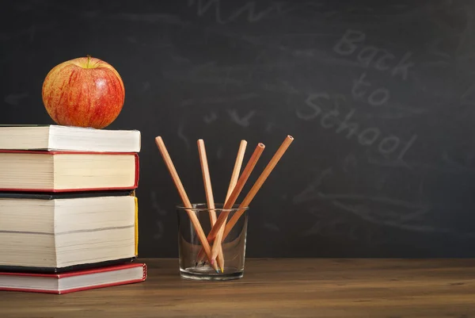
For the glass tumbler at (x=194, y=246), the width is 7.8 cm.
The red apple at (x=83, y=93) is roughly 8.0 cm across.
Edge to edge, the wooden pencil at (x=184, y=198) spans 0.6 cm.
